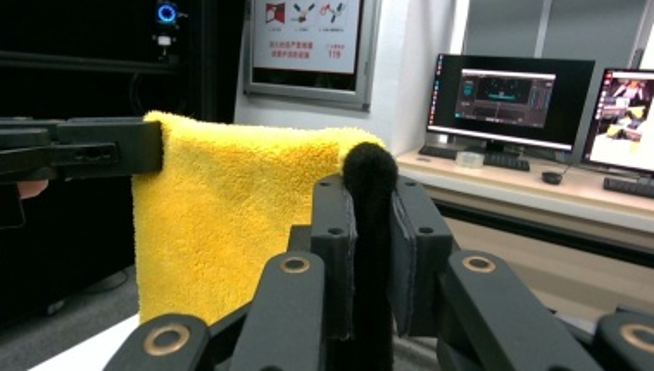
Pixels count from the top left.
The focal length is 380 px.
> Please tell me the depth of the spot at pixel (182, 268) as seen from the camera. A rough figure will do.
Roughly 7 in from the viewpoint.
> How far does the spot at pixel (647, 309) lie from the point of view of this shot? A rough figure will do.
Approximately 44 in.
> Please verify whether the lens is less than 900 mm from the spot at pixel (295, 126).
no
